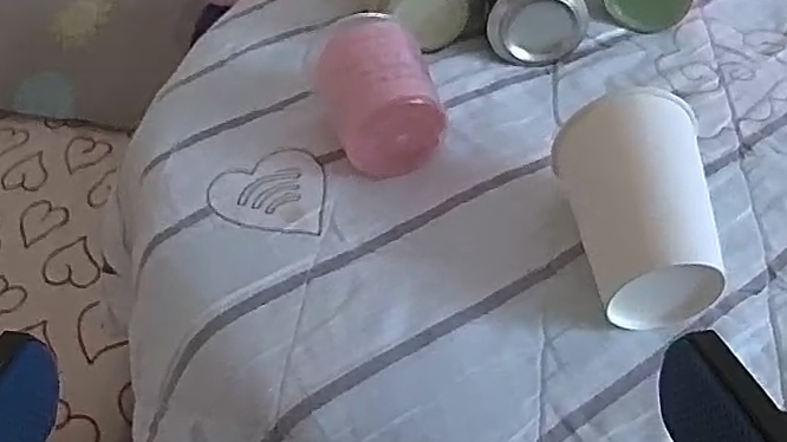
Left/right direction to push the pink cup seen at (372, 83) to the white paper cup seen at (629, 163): right.
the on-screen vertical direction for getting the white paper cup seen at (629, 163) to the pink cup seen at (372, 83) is up
